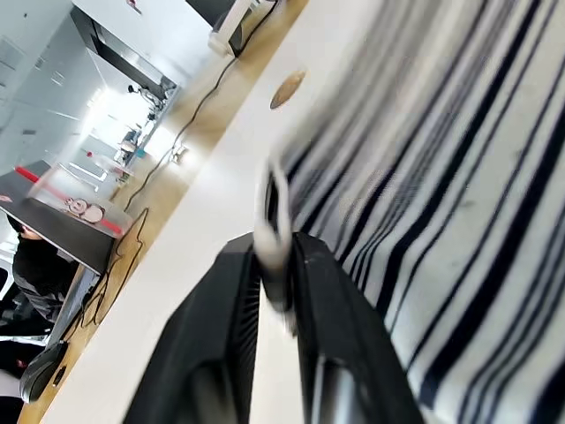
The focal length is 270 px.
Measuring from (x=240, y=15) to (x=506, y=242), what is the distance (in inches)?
26.46

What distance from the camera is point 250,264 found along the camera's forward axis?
72 mm

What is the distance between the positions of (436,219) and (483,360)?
4.6cm

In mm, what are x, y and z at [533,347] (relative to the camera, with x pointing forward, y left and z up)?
(70, -66, -32)

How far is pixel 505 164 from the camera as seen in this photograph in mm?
95

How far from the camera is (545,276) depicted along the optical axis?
7.5 centimetres

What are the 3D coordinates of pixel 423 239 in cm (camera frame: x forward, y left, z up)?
(9.6, -5.0, -0.5)

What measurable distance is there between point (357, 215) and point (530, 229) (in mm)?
55

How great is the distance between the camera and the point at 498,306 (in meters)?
0.078

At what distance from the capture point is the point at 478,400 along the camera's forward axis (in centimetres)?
7.1

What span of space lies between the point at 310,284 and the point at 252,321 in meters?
0.017

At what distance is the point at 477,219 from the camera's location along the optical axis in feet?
0.299

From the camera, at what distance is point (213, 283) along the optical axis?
6.5 cm

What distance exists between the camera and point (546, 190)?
0.275 ft

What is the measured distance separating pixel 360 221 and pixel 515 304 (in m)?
0.056

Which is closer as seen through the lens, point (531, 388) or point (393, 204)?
point (531, 388)

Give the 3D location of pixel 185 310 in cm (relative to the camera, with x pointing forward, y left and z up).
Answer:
(6.1, 2.2, -1.9)

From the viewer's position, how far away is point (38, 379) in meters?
0.452

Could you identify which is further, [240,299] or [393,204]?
[393,204]

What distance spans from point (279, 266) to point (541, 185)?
0.288 ft

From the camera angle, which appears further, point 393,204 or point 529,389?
point 393,204
